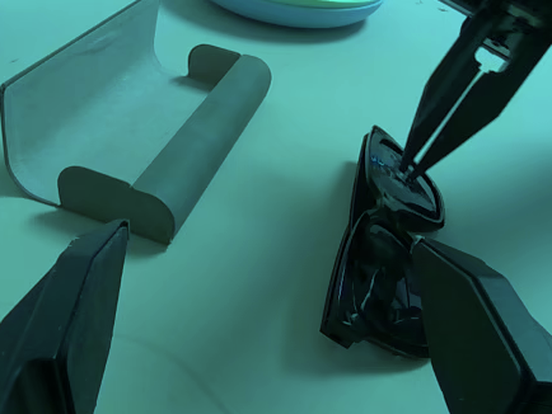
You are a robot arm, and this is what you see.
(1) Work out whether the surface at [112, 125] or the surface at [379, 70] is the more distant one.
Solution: The surface at [379, 70].
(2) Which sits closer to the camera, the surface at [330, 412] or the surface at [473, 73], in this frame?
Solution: The surface at [330, 412].
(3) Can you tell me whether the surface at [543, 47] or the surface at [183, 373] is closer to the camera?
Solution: The surface at [183, 373].
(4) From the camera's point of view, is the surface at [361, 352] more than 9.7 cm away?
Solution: Yes.
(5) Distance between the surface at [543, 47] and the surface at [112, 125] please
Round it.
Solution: 22 cm.
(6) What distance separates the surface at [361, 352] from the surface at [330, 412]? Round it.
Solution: 3 cm.
